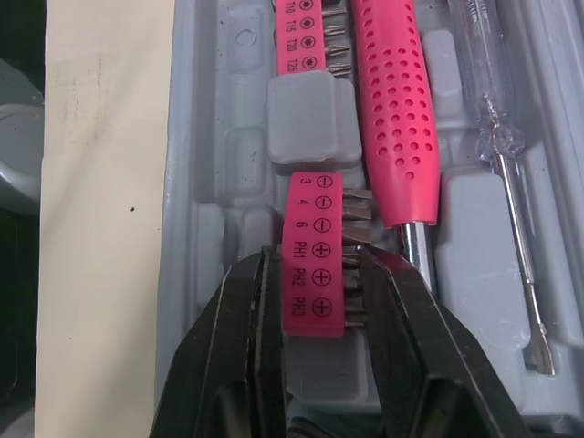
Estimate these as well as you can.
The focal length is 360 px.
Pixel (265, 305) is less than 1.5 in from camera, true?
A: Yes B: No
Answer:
B
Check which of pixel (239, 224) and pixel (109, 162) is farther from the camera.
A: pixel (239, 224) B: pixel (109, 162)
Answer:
B
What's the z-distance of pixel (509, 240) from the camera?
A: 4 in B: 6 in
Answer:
A
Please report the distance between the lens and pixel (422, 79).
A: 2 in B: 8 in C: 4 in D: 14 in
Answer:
C
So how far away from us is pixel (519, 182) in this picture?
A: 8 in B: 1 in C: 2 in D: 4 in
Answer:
D
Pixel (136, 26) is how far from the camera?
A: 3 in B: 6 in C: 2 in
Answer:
B
